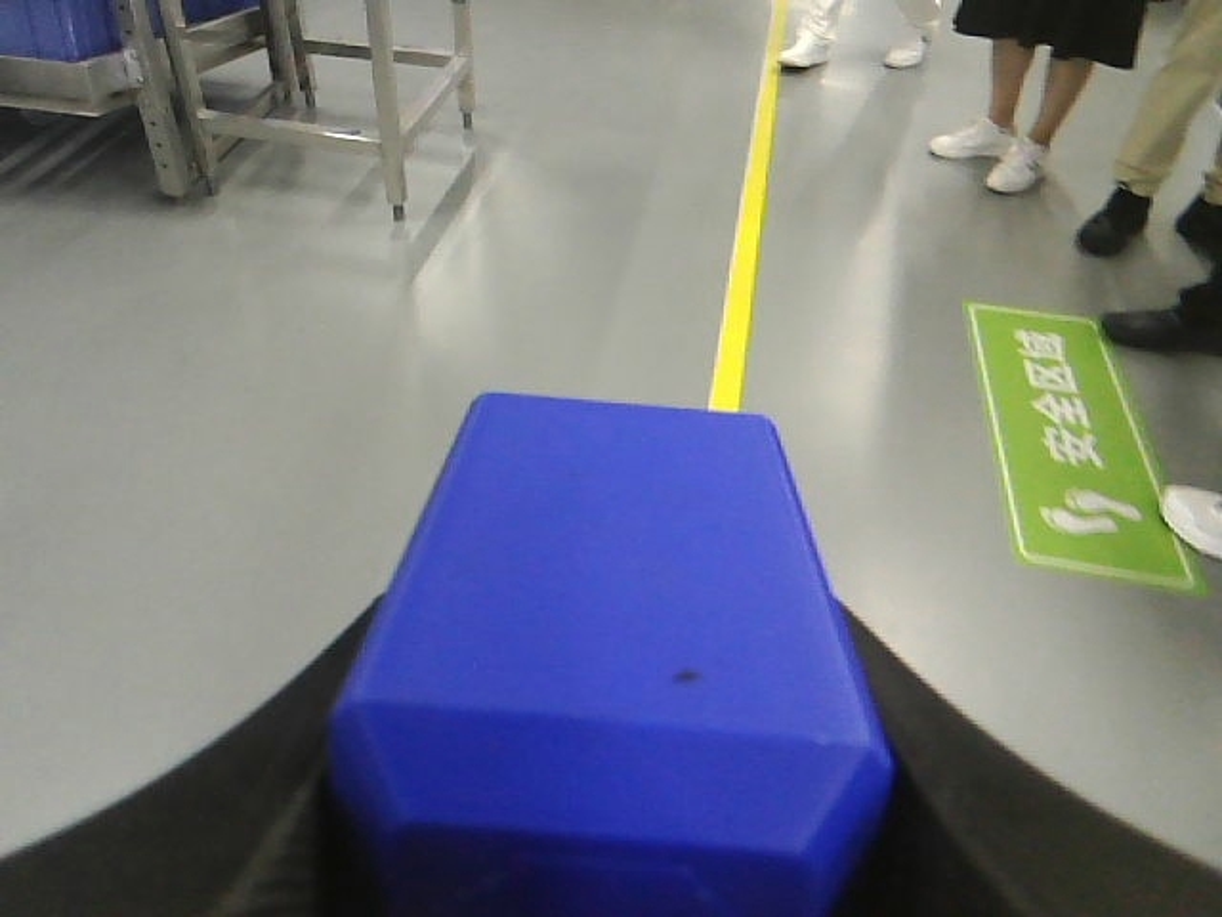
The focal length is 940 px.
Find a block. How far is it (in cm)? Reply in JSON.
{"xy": [604, 715], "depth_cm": 8.1}
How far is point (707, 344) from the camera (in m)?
1.930
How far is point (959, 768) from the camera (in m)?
0.079
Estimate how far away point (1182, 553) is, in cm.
155.6
